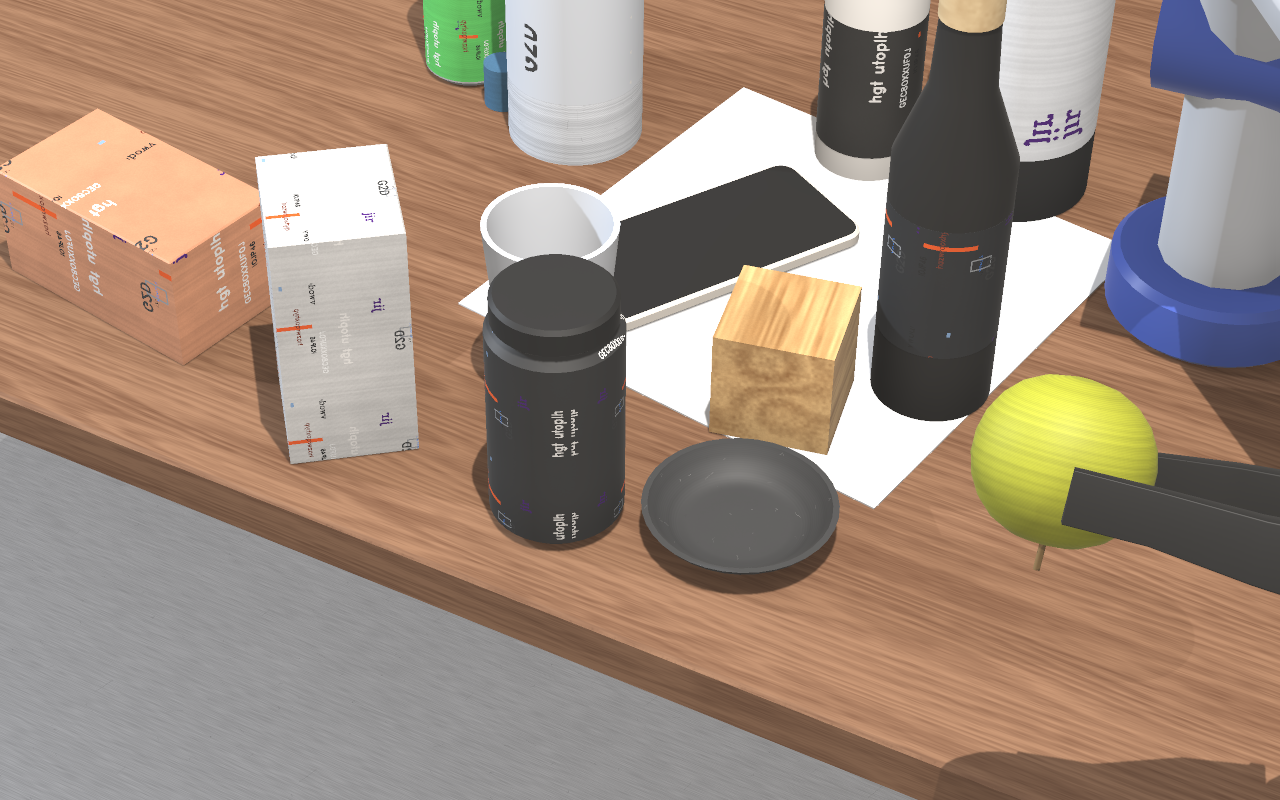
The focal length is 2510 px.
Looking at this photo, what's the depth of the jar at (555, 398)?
~1100 millimetres
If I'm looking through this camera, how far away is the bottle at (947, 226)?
~1157 millimetres
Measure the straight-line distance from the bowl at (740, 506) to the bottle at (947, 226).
~163 millimetres
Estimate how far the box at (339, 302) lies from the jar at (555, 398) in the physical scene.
~120 millimetres
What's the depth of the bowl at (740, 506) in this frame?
~1180 millimetres
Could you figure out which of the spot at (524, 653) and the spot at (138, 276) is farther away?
the spot at (524, 653)
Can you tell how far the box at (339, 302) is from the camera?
~1148 millimetres
